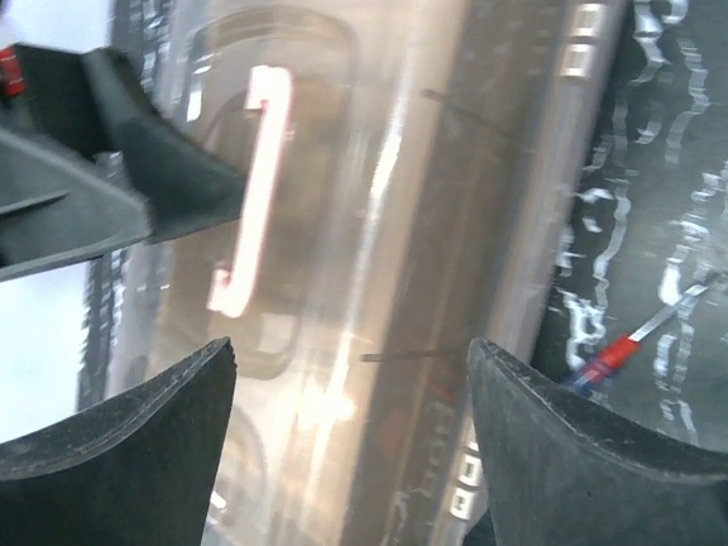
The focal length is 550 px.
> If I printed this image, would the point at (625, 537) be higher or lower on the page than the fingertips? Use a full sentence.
In the image, the point at (625, 537) appears lower than the fingertips.
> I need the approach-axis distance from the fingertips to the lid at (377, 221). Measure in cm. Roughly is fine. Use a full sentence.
The fingertips would draw level with the lid at (377, 221) after a forward move of 9cm.
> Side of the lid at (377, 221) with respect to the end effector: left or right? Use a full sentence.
To reach the lid at (377, 221), the hand has to go right.
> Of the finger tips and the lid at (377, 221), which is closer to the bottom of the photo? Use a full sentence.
The finger tips are closer to the bottom edge than the lid at (377, 221).
